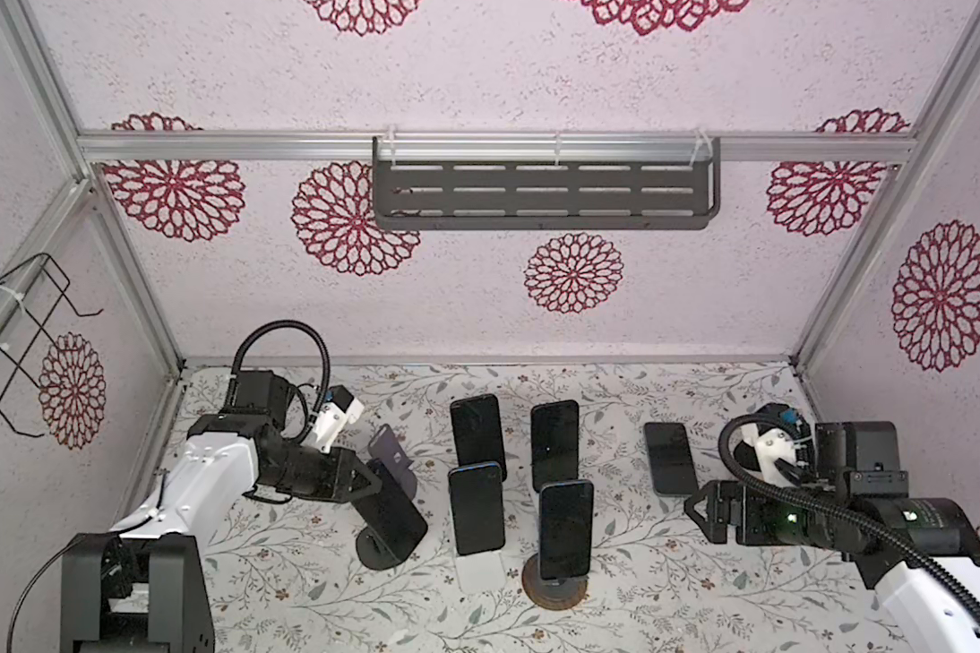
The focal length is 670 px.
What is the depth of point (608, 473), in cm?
108.2
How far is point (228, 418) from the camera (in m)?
0.696
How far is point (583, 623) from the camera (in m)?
0.921
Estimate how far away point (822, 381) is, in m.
1.257
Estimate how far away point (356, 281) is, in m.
1.149
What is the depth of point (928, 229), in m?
0.965
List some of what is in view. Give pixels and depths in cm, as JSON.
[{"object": "front middle blue phone", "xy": [477, 491], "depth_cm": 88.0}, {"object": "white front middle stand", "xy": [482, 573], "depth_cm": 95.8}]
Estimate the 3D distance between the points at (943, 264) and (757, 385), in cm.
34.4
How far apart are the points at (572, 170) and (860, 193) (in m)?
0.463
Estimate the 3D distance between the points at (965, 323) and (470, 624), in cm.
78.3
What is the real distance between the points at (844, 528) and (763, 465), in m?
0.151
